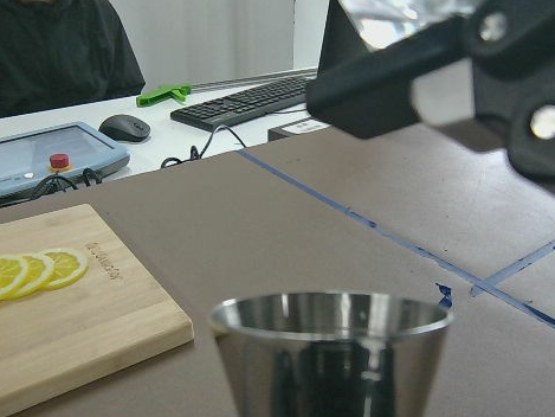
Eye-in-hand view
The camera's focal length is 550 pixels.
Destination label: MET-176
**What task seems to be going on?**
It looks like a robot may be preparing a drink with a metal cup and lemon slices.

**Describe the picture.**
A shiny metal cup stands in front of a dark gripper part on a brown table, with lemon slices on a wooden board to the left and a keyboard, a mouse and a person in dark clothing behind.

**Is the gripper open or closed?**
Can't tell, only partly visible

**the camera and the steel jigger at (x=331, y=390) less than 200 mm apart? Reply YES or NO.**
YES

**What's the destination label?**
MET-176

